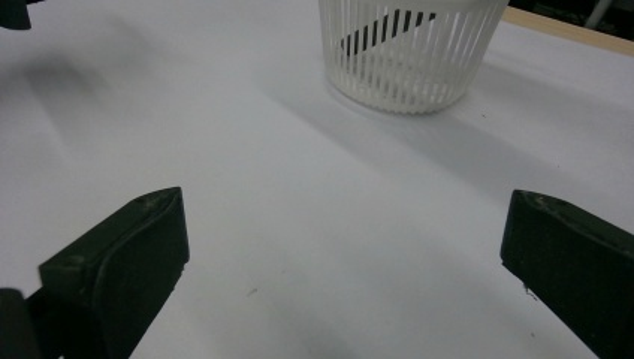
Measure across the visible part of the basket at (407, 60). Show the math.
Actual size ≈ 12.3 cm
Edges: (323, 56), (482, 56)
Size in the image = 482 - 323 = 159 px
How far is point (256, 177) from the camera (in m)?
0.226
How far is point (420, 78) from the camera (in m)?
0.233
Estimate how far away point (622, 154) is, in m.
0.226
